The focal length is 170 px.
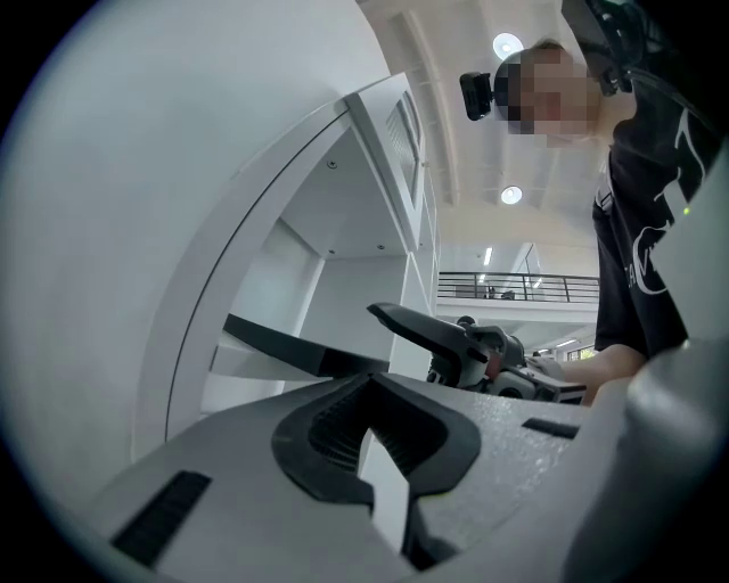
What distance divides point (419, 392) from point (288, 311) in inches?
14.49

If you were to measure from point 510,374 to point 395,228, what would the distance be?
272mm

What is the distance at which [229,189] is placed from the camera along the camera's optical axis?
0.07 meters

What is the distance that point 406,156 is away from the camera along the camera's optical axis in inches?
13.91

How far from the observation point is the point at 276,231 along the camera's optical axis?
1.116ft

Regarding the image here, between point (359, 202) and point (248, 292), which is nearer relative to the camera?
point (359, 202)

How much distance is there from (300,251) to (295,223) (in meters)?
0.07

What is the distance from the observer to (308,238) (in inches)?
15.44

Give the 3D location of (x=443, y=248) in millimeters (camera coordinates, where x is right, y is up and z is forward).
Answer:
(2559, 1395, 5313)

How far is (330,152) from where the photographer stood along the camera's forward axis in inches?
7.35

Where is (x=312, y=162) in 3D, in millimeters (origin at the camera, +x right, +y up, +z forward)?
(-42, 102, 114)

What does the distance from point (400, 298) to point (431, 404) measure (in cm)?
26.8

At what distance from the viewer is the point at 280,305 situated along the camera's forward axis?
36.2 centimetres

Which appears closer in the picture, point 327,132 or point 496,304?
point 327,132

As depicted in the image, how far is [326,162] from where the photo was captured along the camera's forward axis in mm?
202

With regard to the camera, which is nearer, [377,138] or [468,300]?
[377,138]

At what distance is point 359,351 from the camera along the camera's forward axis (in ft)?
1.04

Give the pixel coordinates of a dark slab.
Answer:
(296,347)
